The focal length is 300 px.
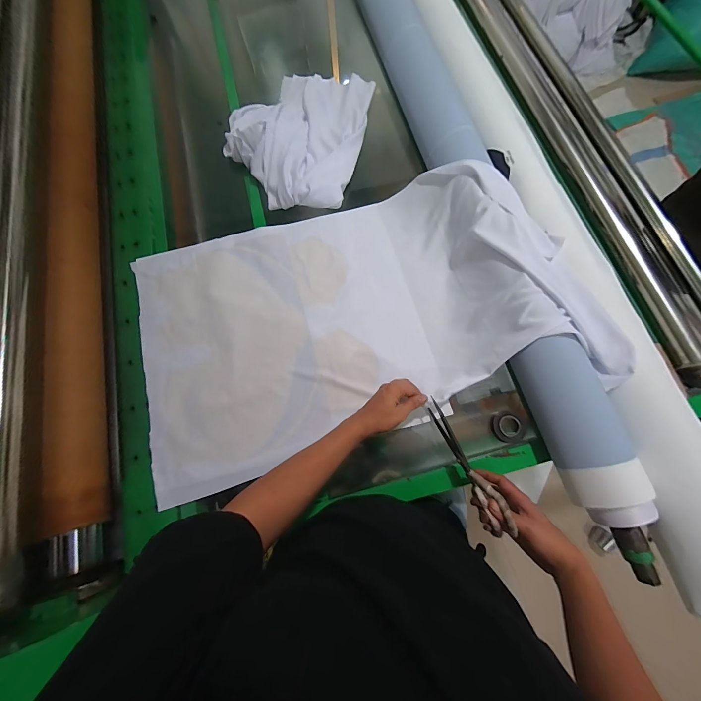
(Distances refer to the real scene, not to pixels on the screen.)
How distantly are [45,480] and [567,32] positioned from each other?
2.73 m

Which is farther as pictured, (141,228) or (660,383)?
(141,228)

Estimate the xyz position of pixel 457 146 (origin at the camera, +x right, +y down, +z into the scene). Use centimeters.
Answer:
(22.7, -43.4, 63.7)

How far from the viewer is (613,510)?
46.2 cm

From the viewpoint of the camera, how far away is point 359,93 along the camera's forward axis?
2.601 ft

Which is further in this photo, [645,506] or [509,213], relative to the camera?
[509,213]

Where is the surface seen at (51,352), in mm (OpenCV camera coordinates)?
(-582, 3, 584)

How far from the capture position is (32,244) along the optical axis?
55.5cm

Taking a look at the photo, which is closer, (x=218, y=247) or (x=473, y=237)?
(x=473, y=237)

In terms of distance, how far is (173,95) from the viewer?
108.1 centimetres

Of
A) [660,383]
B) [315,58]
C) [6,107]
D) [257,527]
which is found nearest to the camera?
[257,527]

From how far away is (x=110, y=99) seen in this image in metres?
0.83

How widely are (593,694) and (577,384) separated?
0.39 meters

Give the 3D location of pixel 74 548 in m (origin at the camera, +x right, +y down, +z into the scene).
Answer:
(-0.462, 0.331, 0.501)

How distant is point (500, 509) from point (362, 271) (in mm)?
512

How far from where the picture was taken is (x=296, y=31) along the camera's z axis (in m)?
1.69

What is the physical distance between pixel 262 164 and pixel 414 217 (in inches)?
15.05

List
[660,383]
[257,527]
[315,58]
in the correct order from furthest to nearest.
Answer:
[315,58] > [660,383] > [257,527]

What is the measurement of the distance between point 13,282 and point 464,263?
2.689 ft

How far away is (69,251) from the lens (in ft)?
2.21

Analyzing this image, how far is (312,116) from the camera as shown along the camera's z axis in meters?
0.75

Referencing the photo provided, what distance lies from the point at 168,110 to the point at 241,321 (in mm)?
909

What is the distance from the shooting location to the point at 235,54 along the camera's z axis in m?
1.64
